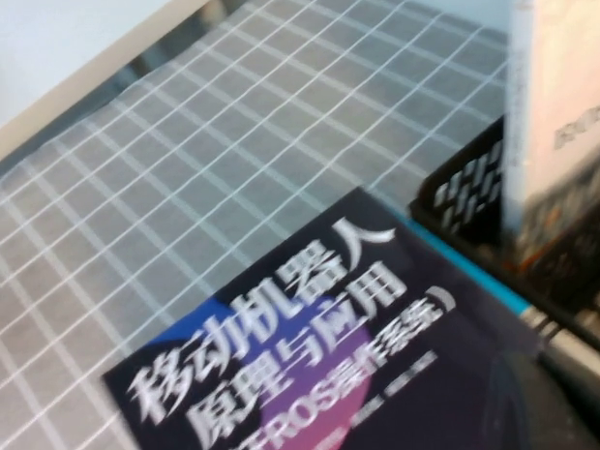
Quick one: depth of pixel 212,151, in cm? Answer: 56.1cm.
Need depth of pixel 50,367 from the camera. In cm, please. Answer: 46.2cm.
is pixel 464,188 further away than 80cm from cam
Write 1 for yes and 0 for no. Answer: 0
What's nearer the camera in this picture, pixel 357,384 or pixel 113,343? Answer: Pixel 357,384.
